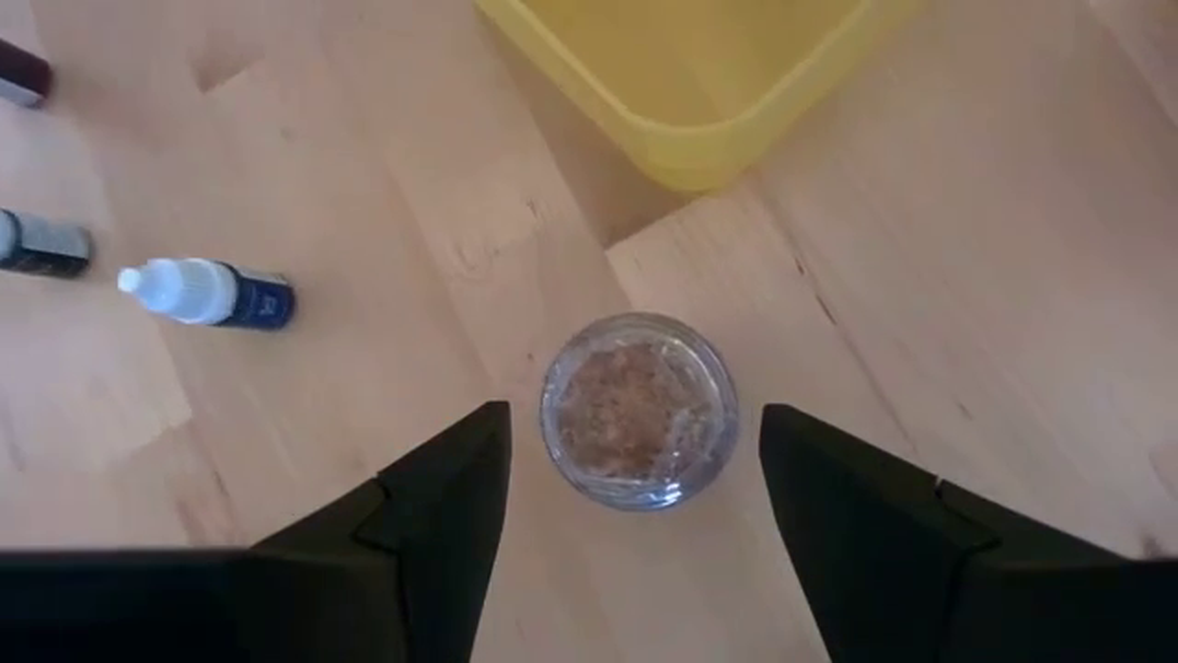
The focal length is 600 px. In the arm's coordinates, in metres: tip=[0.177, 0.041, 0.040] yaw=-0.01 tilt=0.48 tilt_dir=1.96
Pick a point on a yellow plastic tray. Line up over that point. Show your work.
Yellow plastic tray: at (692, 74)
Going straight down, the gripper lands at: (667, 411)
Offset right in the image: about 0.008 m
Offset up in the image: about 0.095 m
Image right, in the arm's axes = (cos(yaw), sin(yaw)) = (cos(-0.01), sin(-0.01)) = (1.000, -0.010)
Image up, in the arm's axes = (-sin(yaw), cos(yaw)) = (0.010, 1.000)
Move = offset right * image right + offset up * image up = 0.008 * (1.000, -0.010) + 0.095 * (0.010, 1.000) = (0.009, 0.095) m
New position = tip + move = (0.177, 0.041) + (0.009, 0.095) = (0.186, 0.136) m
Length of the move = sqrt(0.009^2 + 0.095^2) = 0.095 m
Lined up already (within 0.02 m)? 0.095 >= 0.02, so no
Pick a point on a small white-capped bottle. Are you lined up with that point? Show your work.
Small white-capped bottle: at (197, 291)
Going straight down, the gripper lands at: (667, 411)
Offset right in the image: about -0.119 m
Offset up in the image: about 0.031 m
Image right, in the arm's axes = (cos(yaw), sin(yaw)) = (cos(-0.01), sin(-0.01)) = (1.000, -0.010)
Image up, in the arm's axes = (-sin(yaw), cos(yaw)) = (0.010, 1.000)
Move = offset right * image right + offset up * image up = -0.119 * (1.000, -0.010) + 0.031 * (0.010, 1.000) = (-0.119, 0.032) m
New position = tip + move = (0.177, 0.041) + (-0.119, 0.032) = (0.058, 0.073) m
Length of the move = sqrt((-0.119)^2 + 0.032^2) = 0.123 m
Lined up (within 0.02 m)? 0.123 >= 0.02, so no
